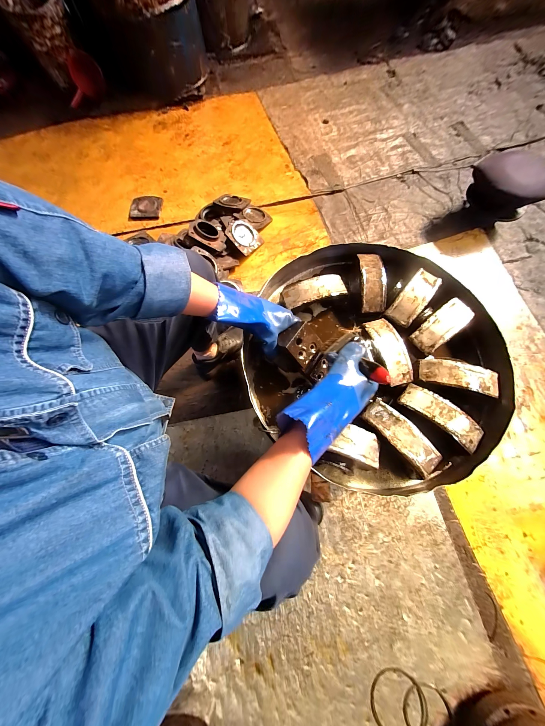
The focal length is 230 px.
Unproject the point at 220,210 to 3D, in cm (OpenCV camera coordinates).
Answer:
(-26.6, -77.4, 117.4)

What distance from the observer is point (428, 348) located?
1.719 feet

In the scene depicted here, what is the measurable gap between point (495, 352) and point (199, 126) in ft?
7.14

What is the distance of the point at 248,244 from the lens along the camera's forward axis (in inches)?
42.43

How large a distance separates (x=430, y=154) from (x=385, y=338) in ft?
5.37

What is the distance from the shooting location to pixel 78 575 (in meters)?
0.16

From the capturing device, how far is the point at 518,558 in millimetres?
719

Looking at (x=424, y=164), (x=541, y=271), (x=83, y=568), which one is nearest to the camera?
(x=83, y=568)

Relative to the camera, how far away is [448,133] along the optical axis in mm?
1462

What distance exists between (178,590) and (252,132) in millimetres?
2173

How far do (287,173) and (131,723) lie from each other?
5.797 feet

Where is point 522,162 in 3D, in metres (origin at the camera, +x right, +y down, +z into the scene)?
(1.045, -0.840, 0.965)

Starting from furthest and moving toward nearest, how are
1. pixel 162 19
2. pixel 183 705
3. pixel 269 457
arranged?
pixel 162 19 → pixel 183 705 → pixel 269 457

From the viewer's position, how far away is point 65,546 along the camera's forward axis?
15.8cm

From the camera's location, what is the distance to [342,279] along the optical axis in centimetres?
60.0

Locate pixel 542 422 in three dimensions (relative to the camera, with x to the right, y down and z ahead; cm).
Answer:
(100.2, 22.0, 85.8)

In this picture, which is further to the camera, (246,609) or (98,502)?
(246,609)

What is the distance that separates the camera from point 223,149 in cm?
145.7

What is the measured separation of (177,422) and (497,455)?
3.733 ft

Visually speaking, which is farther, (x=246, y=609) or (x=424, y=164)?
(x=424, y=164)

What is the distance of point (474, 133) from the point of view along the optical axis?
4.787ft

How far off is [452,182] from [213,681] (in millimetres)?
2294

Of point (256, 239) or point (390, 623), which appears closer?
point (390, 623)
